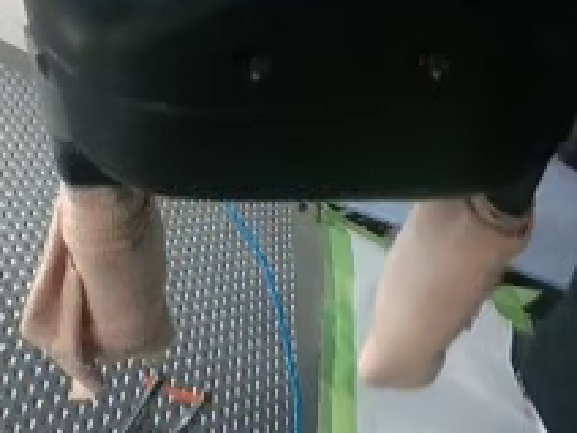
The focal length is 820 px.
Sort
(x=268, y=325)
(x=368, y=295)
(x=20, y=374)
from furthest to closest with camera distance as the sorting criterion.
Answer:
1. (x=368, y=295)
2. (x=268, y=325)
3. (x=20, y=374)

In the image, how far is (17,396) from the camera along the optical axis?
580mm

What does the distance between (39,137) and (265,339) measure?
323 millimetres

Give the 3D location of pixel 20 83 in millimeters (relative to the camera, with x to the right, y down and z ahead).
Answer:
(-305, -152, 937)

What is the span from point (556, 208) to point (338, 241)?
49.0 cm

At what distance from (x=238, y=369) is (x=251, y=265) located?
0.577ft

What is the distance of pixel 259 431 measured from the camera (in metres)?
0.689

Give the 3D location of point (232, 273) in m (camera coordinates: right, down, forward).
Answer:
(-0.058, 0.060, 0.860)

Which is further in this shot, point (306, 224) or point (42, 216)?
point (306, 224)

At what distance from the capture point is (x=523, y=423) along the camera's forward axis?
3.156ft

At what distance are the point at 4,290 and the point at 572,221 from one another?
3.200 ft

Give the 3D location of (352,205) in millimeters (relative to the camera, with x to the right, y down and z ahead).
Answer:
(86, -14, 1124)

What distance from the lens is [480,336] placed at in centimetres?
107.6

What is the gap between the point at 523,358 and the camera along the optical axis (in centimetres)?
110.1

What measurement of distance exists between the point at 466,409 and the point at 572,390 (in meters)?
0.184

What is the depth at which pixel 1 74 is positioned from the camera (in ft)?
3.048

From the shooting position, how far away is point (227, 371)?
0.728 m

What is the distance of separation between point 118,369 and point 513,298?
70.3 cm

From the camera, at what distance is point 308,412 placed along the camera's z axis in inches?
29.26

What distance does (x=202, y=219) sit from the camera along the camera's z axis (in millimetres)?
913

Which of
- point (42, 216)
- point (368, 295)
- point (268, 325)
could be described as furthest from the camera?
point (368, 295)

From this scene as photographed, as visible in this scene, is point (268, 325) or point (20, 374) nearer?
point (20, 374)
